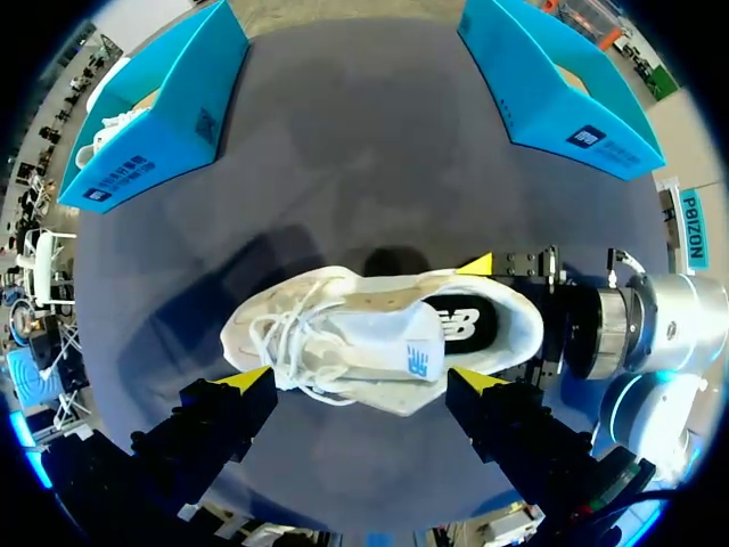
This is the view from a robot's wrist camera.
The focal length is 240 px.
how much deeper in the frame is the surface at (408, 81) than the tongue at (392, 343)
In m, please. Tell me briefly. Looks like 0.095 m.
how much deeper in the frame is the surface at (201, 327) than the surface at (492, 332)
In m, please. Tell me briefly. Looks like 0.054 m.
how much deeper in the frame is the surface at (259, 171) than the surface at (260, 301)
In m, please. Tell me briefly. Looks like 0.055 m.
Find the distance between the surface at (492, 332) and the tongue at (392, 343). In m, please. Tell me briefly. About 0.116 m, straight-line.
